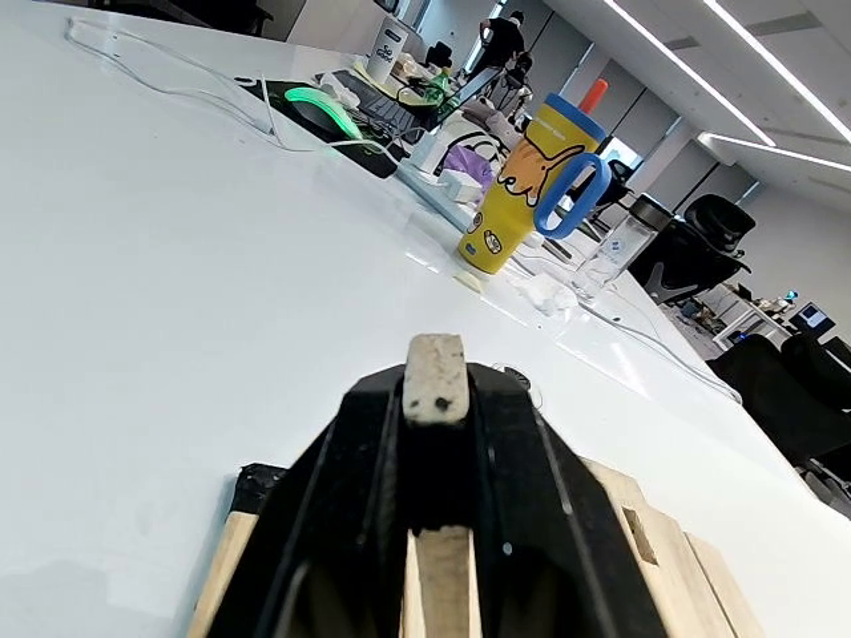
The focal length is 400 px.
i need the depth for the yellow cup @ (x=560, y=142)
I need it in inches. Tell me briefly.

In camera coordinates, the yellow cup @ (x=560, y=142) has a depth of 18 in.

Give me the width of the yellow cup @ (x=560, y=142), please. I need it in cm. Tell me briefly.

The yellow cup @ (x=560, y=142) measures 11 cm across.

